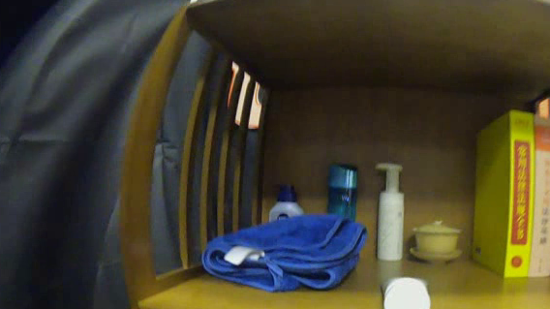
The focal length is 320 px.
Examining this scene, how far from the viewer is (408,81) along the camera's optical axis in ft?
1.987

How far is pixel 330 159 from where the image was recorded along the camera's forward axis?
618 millimetres

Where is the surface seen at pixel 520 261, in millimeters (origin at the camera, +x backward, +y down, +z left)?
(-325, 163, -343)

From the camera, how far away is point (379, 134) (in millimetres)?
599

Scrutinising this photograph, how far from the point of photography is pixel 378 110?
61.3 centimetres

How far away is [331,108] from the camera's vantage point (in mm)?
647

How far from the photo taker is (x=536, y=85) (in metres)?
0.474

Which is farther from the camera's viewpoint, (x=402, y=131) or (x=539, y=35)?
(x=402, y=131)

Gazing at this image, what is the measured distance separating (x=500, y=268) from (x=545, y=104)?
438 mm

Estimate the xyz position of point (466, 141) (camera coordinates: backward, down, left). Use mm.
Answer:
(-538, -44, -359)

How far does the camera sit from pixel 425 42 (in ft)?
1.545

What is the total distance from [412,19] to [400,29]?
0.036 metres

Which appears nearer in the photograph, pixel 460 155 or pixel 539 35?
pixel 539 35

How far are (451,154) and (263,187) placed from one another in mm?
380

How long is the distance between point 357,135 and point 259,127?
0.668 ft

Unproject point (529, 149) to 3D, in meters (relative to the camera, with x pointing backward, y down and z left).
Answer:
(-0.361, -0.033, -0.360)

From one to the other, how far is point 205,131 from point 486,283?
51.6cm

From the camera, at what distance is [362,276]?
15.01 inches

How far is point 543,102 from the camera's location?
49.9 centimetres

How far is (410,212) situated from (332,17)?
423mm

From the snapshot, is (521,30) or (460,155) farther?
(460,155)
